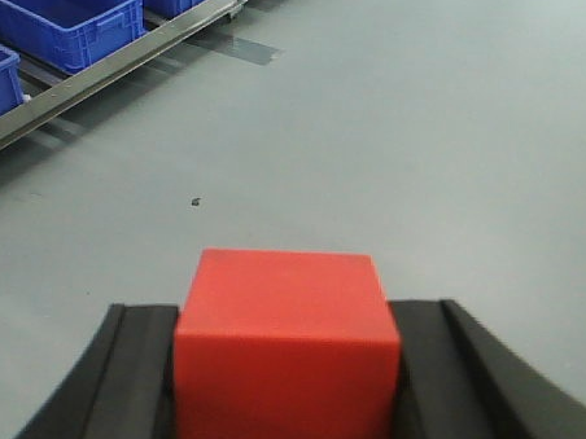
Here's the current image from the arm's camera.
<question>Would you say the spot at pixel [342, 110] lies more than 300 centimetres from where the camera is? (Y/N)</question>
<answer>N.</answer>
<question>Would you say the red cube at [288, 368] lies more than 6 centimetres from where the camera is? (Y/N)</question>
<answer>Y.</answer>
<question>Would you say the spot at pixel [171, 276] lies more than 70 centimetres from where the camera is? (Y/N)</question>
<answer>Y.</answer>
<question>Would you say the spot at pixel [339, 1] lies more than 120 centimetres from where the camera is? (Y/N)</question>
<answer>Y.</answer>
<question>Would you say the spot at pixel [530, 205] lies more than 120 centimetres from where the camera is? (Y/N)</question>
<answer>Y.</answer>
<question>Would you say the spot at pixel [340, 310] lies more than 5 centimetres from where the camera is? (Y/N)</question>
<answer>Y.</answer>
